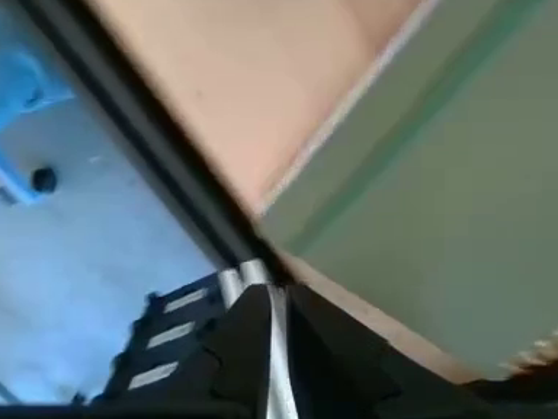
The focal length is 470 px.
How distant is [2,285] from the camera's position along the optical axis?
4.531 ft

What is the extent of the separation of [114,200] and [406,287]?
1.05m

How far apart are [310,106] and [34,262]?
4.459 ft

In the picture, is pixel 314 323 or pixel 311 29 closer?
pixel 314 323

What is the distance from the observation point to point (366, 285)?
20.3 cm

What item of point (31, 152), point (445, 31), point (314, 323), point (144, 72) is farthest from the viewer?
point (31, 152)

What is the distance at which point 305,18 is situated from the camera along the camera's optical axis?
0.501 feet

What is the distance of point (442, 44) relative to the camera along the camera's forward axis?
0.489 ft

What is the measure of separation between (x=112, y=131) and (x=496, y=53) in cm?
13.8

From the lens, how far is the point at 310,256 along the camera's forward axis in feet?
0.65

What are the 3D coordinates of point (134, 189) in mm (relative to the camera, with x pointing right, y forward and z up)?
(-352, 1115, 48)

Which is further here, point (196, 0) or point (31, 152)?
point (31, 152)

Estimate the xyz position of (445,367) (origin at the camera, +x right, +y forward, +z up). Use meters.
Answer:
(0.079, 0.229, -0.076)

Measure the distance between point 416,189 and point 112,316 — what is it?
136.4 cm

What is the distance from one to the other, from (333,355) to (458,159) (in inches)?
4.60

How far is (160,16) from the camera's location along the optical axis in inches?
6.24

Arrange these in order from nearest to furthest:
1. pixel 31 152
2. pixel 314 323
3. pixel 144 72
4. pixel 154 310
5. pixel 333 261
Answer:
1. pixel 314 323
2. pixel 144 72
3. pixel 333 261
4. pixel 154 310
5. pixel 31 152

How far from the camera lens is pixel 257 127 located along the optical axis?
0.578 ft

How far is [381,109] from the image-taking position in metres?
0.16

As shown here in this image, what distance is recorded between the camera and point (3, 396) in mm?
1738

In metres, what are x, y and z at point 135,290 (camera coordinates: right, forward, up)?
(-0.408, 1.300, -0.229)

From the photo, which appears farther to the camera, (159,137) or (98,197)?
(98,197)

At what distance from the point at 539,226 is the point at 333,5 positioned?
0.11m
